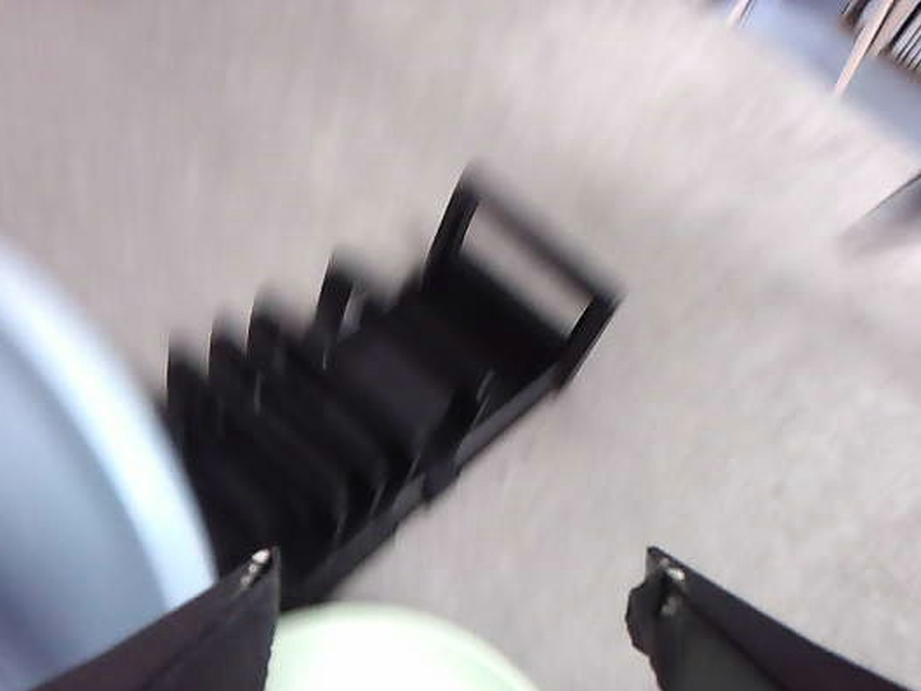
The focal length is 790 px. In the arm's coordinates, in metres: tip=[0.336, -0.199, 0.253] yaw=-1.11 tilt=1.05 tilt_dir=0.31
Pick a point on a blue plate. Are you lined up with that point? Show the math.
Blue plate: at (14, 488)
Spot straight below the gripper: below the picture
Offset right in the picture ≈ -0.120 m
Offset up in the picture ≈ 0.093 m
Picture right, in the arm's axes = (cos(yaw), sin(yaw)) = (cos(-1.11), sin(-1.11)) = (0.445, -0.896)
Picture up, in the arm's axes = (-sin(yaw), cos(yaw)) = (0.896, 0.445)
Move = offset right * picture right + offset up * picture up = -0.120 * (0.445, -0.896) + 0.093 * (0.896, 0.445) = (0.030, 0.149) m
Goal = tip + move = (0.336, -0.199) + (0.030, 0.149) = (0.366, -0.050) m
Distance to move = sqrt(0.030^2 + 0.149^2) = 0.152 m
Lined up (within 0.02 m)? 0.152 >= 0.02, so no
